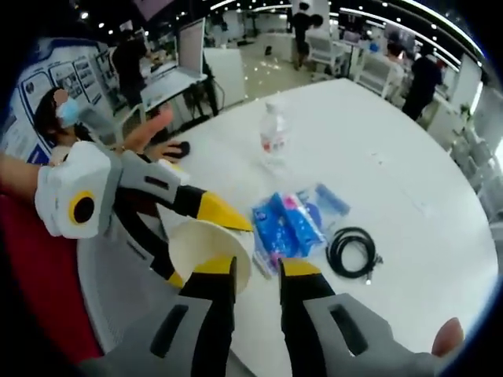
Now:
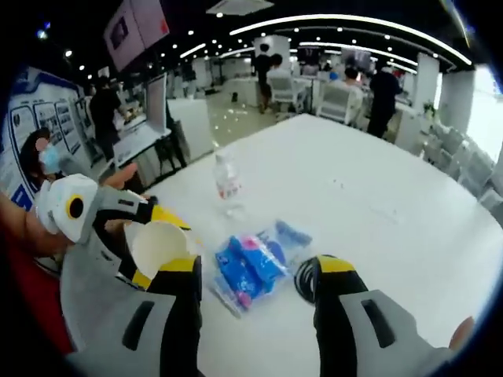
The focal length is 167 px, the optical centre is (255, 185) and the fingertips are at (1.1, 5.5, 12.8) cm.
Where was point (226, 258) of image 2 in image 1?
[264, 214]
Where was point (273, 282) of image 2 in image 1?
[310, 246]
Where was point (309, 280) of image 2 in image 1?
[340, 250]
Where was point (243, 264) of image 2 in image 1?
[281, 222]
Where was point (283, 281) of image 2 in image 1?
[319, 247]
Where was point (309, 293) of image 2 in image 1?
[338, 265]
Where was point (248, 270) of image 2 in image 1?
[286, 230]
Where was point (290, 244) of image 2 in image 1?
[329, 210]
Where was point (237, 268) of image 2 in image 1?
[274, 226]
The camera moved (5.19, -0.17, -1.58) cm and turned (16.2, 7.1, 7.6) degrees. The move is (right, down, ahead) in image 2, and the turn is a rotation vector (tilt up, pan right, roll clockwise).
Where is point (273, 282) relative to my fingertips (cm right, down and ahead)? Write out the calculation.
Same point in image 1: (310, 246)
Lens distortion: too large to triangulate
Depth ~ 24.9 cm
Right of the camera ~ 3.2 cm
Down from the camera ~ 16.6 cm
From the fingertips = (right, down, depth) - fingertips = (3.2, 16.6, 24.9) - (1.1, 5.5, 12.8) = (2.1, 11.1, 12.1) cm
If I closed now, would that point be between the fingertips? no
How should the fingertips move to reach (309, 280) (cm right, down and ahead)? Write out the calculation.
Same point in image 1: (340, 250)
Lens distortion: too large to triangulate
Depth ~ 26.5 cm
Right of the camera ~ 10.2 cm
Down from the camera ~ 17.8 cm
From the fingertips = (right, down, depth) - fingertips = (10.2, 17.8, 26.5) - (1.1, 5.5, 12.8) = (9.1, 12.3, 13.7) cm
If I closed now, would that point be between the fingertips? no
